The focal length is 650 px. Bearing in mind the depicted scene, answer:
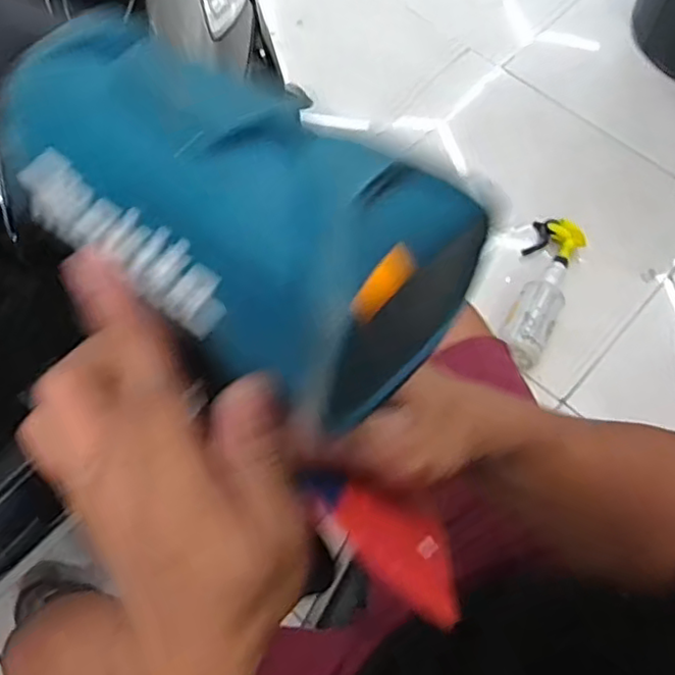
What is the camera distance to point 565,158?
4.475 ft

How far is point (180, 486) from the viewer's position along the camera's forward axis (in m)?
0.21

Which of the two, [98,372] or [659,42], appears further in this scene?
[659,42]

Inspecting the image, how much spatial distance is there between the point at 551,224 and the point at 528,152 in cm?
16.8

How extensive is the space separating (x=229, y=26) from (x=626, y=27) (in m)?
1.30

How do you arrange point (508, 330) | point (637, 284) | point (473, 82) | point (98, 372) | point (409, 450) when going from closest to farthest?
point (98, 372) → point (409, 450) → point (508, 330) → point (637, 284) → point (473, 82)

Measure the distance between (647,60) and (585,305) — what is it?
28.45 inches

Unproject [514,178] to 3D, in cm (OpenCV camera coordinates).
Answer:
(36.9, -33.1, 136.6)

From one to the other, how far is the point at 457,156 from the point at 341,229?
4.355 ft

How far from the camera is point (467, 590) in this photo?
442 millimetres

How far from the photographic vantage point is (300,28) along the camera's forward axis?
1.59 metres

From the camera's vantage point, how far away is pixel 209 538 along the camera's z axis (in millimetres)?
211

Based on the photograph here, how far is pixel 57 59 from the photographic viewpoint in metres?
0.19

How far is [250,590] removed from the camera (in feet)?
0.72

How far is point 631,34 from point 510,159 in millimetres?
542

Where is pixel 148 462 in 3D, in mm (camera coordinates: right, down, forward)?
(-60, 40, 208)

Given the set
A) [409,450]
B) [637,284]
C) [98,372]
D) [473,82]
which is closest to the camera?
[98,372]

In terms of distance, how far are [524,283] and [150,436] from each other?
116.1 cm

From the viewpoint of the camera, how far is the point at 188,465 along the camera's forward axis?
0.21 meters

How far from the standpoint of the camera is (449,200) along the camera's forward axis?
17.8 cm

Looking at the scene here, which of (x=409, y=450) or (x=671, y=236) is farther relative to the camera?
(x=671, y=236)

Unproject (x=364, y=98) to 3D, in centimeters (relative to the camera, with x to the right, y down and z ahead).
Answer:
(6.5, -57.8, 158.2)

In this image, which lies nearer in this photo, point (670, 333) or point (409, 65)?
point (670, 333)
